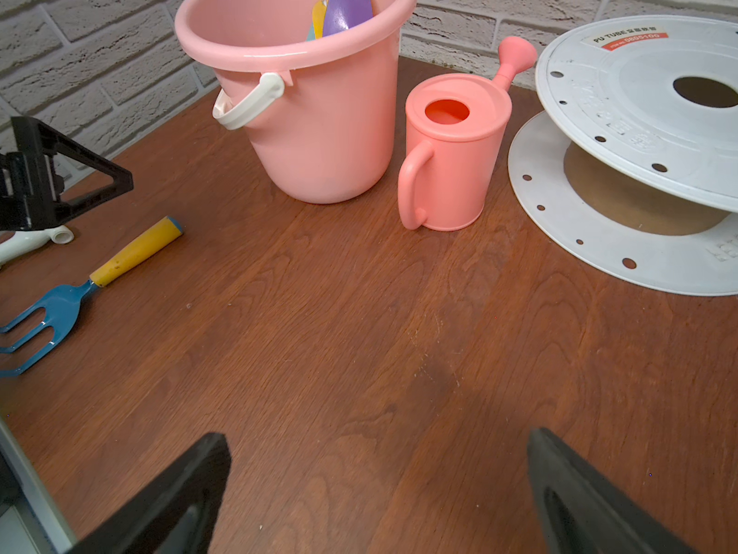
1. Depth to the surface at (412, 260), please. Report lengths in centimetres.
Approx. 33.7 centimetres
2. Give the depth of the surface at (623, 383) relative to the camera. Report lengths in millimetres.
Approx. 253 millimetres
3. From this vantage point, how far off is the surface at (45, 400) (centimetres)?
Approx. 30.6 centimetres
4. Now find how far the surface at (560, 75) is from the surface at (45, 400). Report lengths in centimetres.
Approx. 58.7 centimetres
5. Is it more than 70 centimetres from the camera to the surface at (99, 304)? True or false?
False
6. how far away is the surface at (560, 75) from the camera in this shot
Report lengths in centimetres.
Approx. 30.8 centimetres
